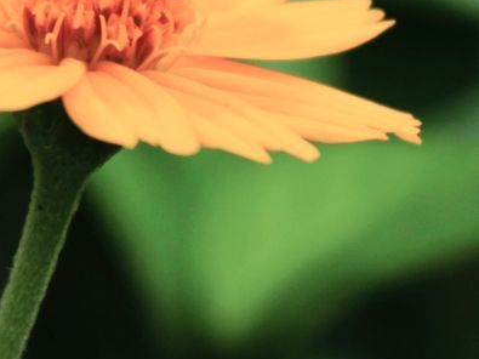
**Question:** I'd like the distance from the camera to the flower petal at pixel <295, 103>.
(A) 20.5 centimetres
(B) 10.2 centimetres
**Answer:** B

